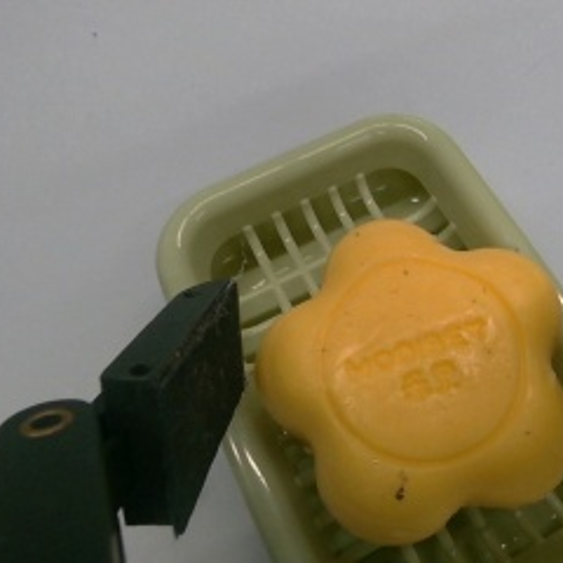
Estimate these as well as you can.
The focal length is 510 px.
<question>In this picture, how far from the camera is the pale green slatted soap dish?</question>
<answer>Around 5.6 in</answer>
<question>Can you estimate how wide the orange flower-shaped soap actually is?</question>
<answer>Around 2.1 in</answer>
